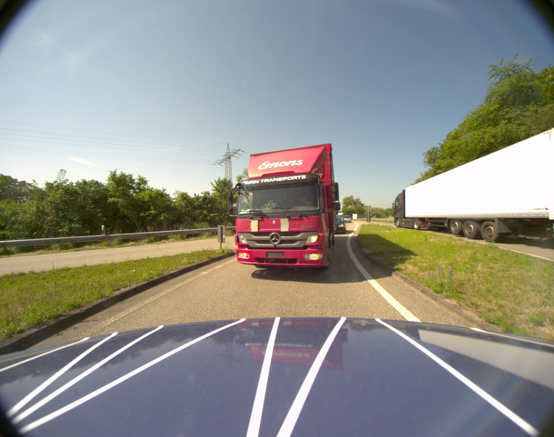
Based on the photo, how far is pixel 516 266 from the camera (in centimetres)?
514

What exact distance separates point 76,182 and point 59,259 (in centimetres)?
1097

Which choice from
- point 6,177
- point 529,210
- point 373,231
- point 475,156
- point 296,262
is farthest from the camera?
point 6,177

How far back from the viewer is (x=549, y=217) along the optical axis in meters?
6.33

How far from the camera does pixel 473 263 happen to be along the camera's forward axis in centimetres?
523

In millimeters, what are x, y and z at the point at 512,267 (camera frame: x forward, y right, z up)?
(4982, 6005, -1189)

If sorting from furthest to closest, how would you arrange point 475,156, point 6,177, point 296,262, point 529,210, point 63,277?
point 6,177
point 475,156
point 529,210
point 63,277
point 296,262

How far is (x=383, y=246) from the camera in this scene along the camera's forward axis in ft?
28.5

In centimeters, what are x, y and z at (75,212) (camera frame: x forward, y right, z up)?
(1474, -1535, 63)

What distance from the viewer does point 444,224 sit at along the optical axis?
1496 centimetres

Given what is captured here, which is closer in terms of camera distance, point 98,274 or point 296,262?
point 296,262

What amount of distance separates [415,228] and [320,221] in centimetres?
1704

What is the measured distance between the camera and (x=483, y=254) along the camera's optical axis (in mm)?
6522

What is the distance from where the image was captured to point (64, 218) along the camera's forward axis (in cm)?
1584

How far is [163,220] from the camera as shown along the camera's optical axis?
1941 centimetres

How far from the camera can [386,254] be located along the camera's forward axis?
7208 mm

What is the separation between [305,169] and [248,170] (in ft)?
5.46

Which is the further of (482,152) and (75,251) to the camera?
(482,152)

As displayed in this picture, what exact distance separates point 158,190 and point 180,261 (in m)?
15.7

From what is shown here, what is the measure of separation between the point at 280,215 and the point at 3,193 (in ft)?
384

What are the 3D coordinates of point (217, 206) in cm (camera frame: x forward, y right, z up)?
(2537, -796, 189)

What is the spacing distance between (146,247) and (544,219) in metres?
17.7

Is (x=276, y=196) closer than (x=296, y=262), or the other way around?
(x=296, y=262)
